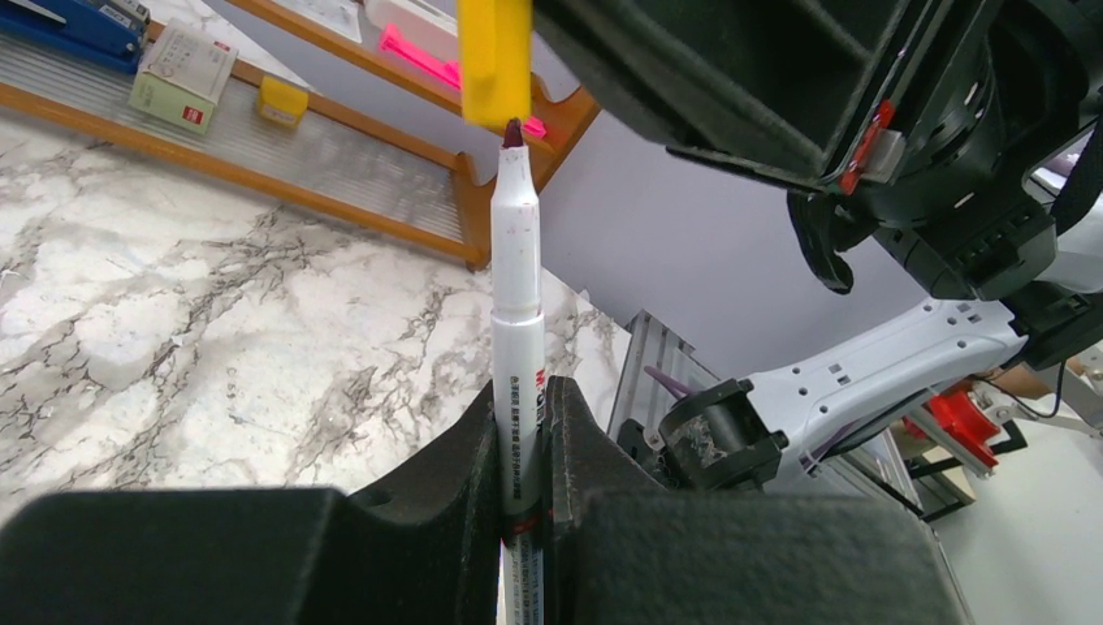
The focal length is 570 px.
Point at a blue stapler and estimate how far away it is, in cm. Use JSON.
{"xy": [94, 29], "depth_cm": 43.8}
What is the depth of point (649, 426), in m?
0.597
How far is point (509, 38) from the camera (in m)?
0.082
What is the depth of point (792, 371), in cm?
41.9
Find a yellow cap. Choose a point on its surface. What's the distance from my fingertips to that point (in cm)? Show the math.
Where the fingertips would meet: at (528, 390), depth ~ 14.9 cm
Yellow cap: at (496, 29), depth ~ 8.0 cm
Ahead = object depth - fingertip depth = 8.0 - 14.9 = -6.9 cm
Right of the fingertips ~ -0.1 cm
Down from the fingertips ~ -6.0 cm
Total distance = sqrt(ahead**2 + right**2 + down**2) = sqrt((-6.9)**2 + (-0.1)**2 + (-6.0)**2) = 9.1 cm
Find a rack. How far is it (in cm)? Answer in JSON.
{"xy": [419, 201], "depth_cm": 60.3}
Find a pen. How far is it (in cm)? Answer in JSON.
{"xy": [515, 205], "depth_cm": 9.2}
